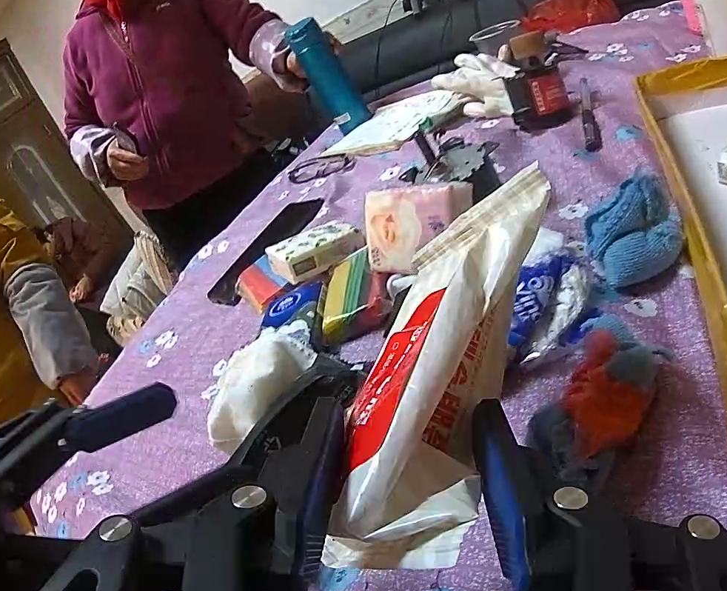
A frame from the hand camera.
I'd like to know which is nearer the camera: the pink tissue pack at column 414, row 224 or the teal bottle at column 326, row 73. In the depth comparison of the pink tissue pack at column 414, row 224 and the teal bottle at column 326, row 73, the closer one is the pink tissue pack.
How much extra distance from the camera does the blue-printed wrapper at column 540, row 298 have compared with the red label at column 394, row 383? Along the depth axis, the blue-printed wrapper at column 540, row 298 lies beyond the red label at column 394, row 383 by 9.7 centimeters.
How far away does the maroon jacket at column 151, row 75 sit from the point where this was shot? Measured from the camera, the maroon jacket at column 151, row 75 is 83.6 centimeters away.
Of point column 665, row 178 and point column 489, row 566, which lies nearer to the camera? Measured from the camera, the closer of point column 665, row 178 and point column 489, row 566 is point column 489, row 566.
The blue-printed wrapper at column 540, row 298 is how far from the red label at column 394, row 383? Going straight from the red label at column 394, row 383 to the blue-printed wrapper at column 540, row 298 covers 12.5 centimeters.
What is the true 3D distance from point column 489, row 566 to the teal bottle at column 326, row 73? The distance separating point column 489, row 566 and the teal bottle at column 326, row 73 is roughly 74.7 centimeters.
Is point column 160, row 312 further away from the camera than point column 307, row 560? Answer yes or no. Yes
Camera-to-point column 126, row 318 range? Point column 126, row 318 is at a depth of 178.2 centimeters.
